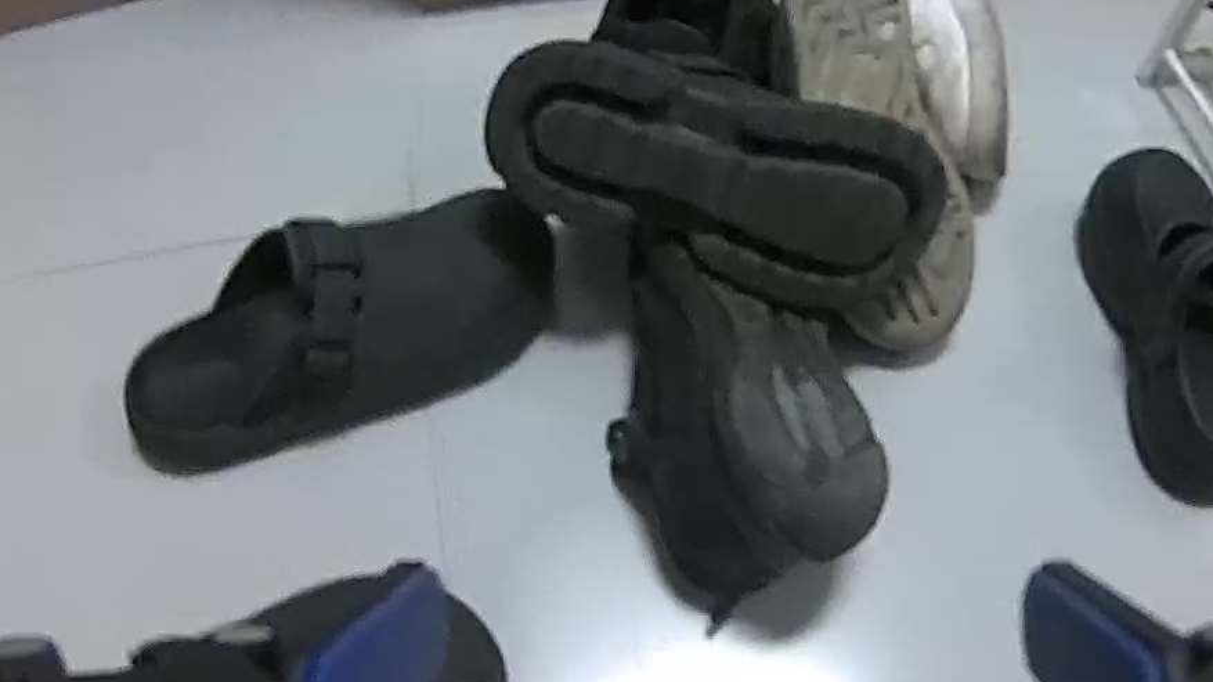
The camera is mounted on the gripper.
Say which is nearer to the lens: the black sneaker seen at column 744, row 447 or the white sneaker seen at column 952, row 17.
the black sneaker
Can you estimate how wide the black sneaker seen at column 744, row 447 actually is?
about 5.7 inches
